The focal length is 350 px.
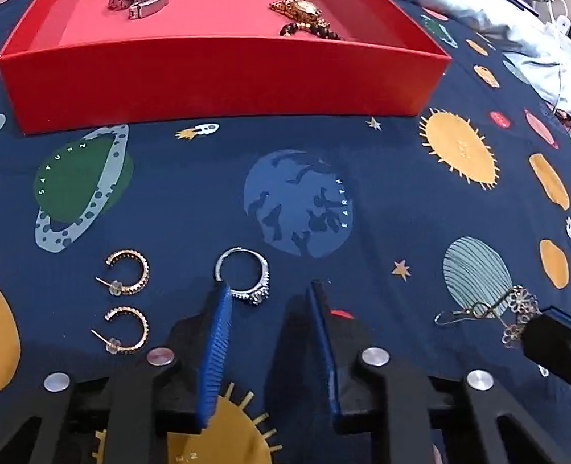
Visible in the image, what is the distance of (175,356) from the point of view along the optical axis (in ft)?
0.26

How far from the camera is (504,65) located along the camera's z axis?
0.35m

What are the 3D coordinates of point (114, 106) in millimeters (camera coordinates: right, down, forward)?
(-80, -57, 142)

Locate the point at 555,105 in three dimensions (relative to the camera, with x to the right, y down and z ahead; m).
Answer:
(0.521, -0.223, 0.486)

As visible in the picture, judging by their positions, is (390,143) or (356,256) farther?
(390,143)

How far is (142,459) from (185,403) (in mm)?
20

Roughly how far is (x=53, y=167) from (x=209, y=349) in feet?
0.38

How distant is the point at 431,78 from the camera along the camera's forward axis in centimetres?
18.3

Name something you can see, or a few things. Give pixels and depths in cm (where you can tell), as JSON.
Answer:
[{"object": "navy sheet", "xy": [381, 183], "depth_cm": 17.5}, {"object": "red box", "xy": [221, 86], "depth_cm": 15.2}, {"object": "silver ring", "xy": [244, 276]}]

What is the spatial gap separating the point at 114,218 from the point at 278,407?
9.6 cm

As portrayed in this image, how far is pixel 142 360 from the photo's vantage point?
0.254 ft

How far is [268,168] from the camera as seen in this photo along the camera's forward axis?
6.34 inches

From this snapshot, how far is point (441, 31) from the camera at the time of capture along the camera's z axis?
33.7 cm

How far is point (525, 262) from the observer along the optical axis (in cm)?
17.5

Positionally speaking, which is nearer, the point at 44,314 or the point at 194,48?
the point at 44,314

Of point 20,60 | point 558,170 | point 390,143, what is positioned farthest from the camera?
point 558,170

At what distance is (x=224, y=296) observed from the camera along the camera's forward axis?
0.11m

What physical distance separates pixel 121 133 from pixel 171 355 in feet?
0.38
